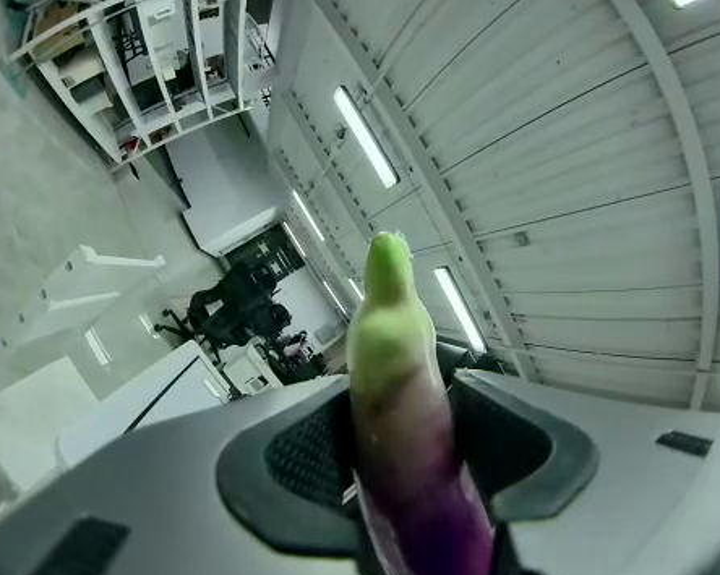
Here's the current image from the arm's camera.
Q1. quick q: point (561,303) farther from cam than the eggplant located at (406,460)? Return a boolean.
A1. True

Q2. the depth at point (373,93)?
A2. Point (373,93) sits about 1.92 m away.

Q3. So how far away from us is point (310,460) in this picture?
A3. Around 0.08 m.

Q4. Give me the depth of point (450,250).
A4. About 2.65 m from the camera.

Q5. If you stretched a string from point (561,303) straight to the eggplant located at (406,460), how long would it be?
A5. Somewhere around 2.49 m.

Q6. Checking: how far is point (341,308) from my camera right now?
A6. Estimated at 5.41 m.

